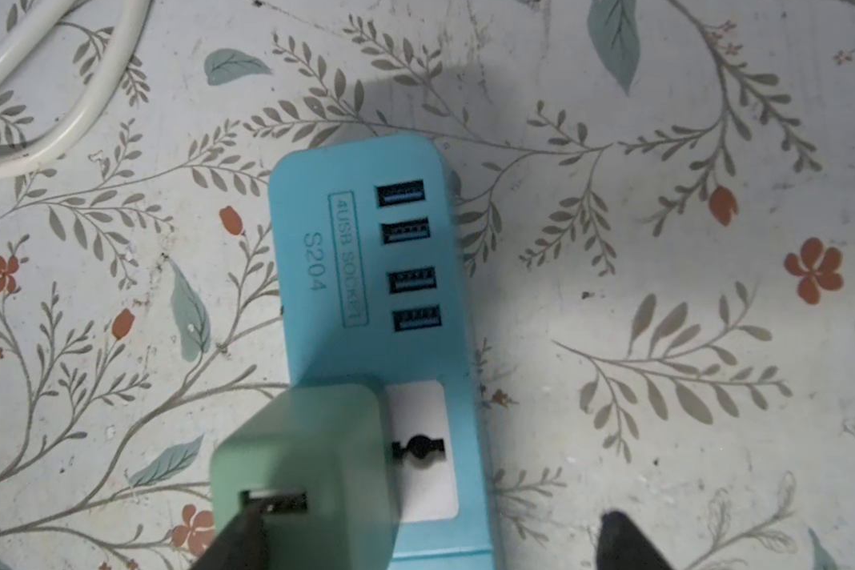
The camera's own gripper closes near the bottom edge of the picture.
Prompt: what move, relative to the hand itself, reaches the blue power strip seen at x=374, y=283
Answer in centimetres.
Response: 2 to the left, 1 up and 6 forward

